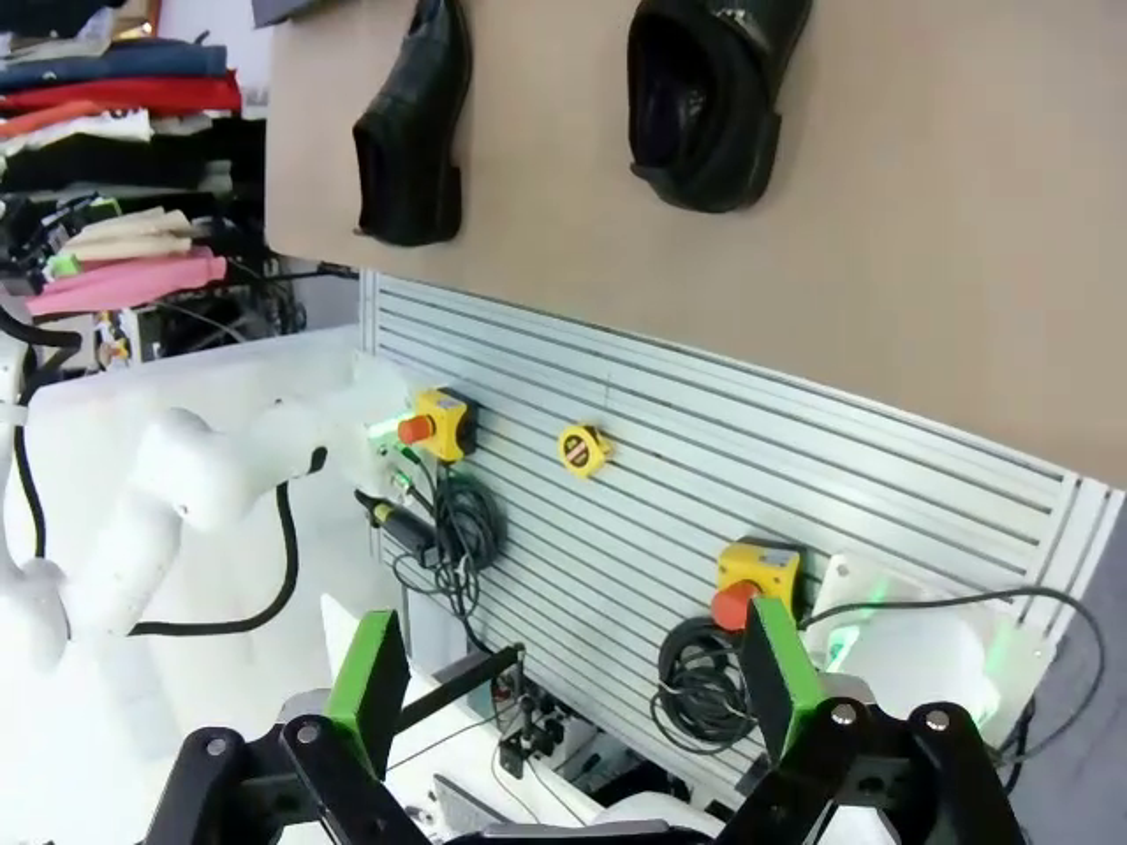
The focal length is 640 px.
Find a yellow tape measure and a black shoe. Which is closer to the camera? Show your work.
Yellow tape measure: at (585, 449), depth ≈ 73.7 cm
Black shoe: at (405, 132), depth ≈ 51.3 cm
Comparison: 51.3 < 73.7
Closer: black shoe
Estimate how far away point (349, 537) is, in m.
2.303
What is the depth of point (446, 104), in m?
0.537
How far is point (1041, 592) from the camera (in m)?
0.433
